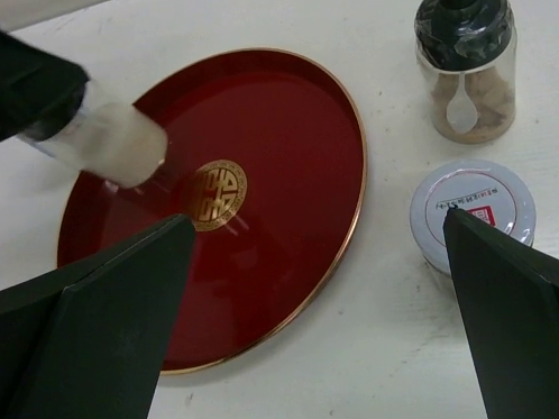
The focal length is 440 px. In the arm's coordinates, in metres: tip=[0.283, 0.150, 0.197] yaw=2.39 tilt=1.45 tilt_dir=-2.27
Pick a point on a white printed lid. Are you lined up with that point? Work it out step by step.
White printed lid: pixel (480, 188)
Where the gripper would land if lowered straight down: (418, 330)
Offset right in the image ≈ 0.055 m
Offset up in the image ≈ 0.046 m
Image right, in the arm's axes = (cos(yaw), sin(yaw)) = (cos(2.39), sin(2.39)) = (-0.731, 0.683)
Image up, in the arm's axes = (-sin(yaw), cos(yaw)) = (-0.683, -0.731)
Move = offset right × image right + offset up × image up = 0.055 × (-0.731, 0.683) + 0.046 × (-0.683, -0.731) = (-0.072, 0.004) m
Goal = tip + move = (0.283, 0.150) + (-0.072, 0.004) = (0.211, 0.154) m
Length of the move = √((-0.072)² + 0.004²) = 0.072 m
Lined up (within 0.02 m)? 0.072 ≥ 0.02, so no
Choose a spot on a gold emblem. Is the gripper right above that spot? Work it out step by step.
Gold emblem: pixel (219, 183)
Where the gripper would land if lowered straight down: (418, 330)
Offset right in the image ≈ -0.165 m
Offset up in the image ≈ 0.139 m
Image right, in the arm's axes = (cos(yaw), sin(yaw)) = (cos(2.39), sin(2.39)) = (-0.731, 0.683)
Image up, in the arm's axes = (-sin(yaw), cos(yaw)) = (-0.683, -0.731)
Move = offset right × image right + offset up × image up = -0.165 × (-0.731, 0.683) + 0.139 × (-0.683, -0.731) = (0.026, -0.214) m
Goal = tip + move = (0.283, 0.150) + (0.026, -0.214) = (0.309, -0.064) m
Length of the move = √(0.026² + (-0.214)²) = 0.216 m
Lined up (within 0.02 m)? 0.216 ≥ 0.02, so no
